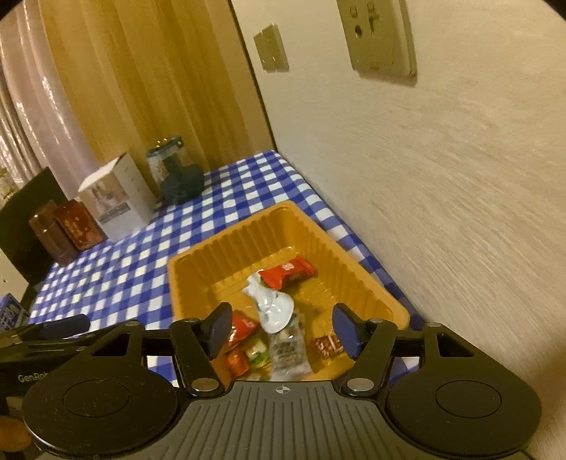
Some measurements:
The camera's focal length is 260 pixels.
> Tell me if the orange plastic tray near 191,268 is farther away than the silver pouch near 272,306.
Yes
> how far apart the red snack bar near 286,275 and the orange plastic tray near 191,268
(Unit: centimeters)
15.0 cm
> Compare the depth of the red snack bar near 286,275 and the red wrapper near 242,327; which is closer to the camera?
The red wrapper
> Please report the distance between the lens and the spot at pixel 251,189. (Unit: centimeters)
60.6 cm
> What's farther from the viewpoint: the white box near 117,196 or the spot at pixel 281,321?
The white box near 117,196
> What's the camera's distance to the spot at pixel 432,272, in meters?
0.227 m
